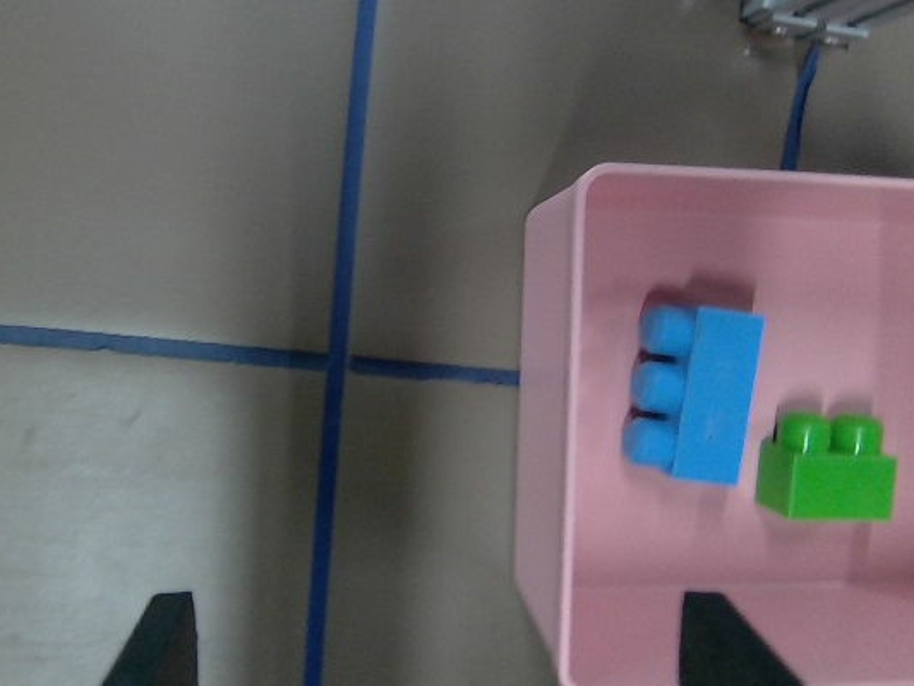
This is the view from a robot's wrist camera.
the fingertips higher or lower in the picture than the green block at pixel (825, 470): Lower.
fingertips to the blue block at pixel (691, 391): 31.6 cm.
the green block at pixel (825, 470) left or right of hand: Right.
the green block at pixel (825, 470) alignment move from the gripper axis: Right by 23.8 cm, then down by 5.9 cm.
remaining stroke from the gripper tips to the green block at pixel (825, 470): 28.2 cm.
